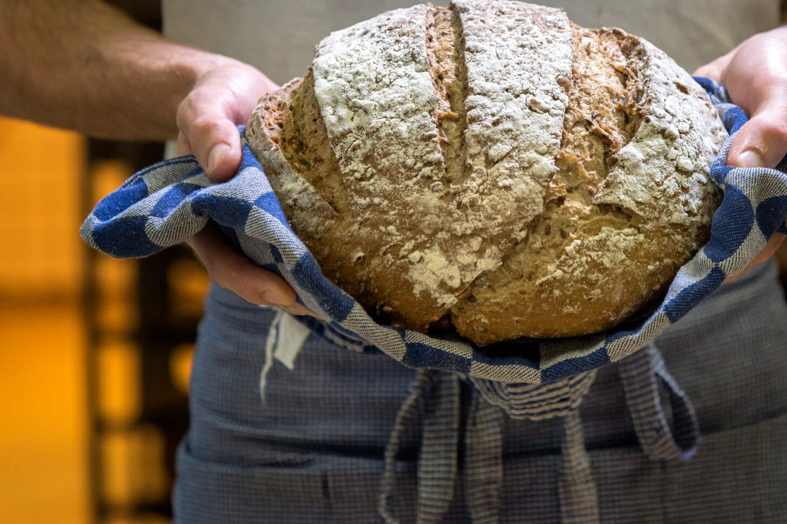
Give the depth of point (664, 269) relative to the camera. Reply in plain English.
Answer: Roughly 67 cm.
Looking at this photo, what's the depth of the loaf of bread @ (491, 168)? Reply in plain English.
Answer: The loaf of bread @ (491, 168) sits about 67 cm away.
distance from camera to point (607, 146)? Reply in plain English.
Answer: It's 69 cm away.
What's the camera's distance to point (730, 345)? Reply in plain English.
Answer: It's about 83 cm away.
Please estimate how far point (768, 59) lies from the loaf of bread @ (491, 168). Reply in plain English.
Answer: My estimate is 19 cm.
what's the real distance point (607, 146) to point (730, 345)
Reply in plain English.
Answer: Around 21 cm, point to point.
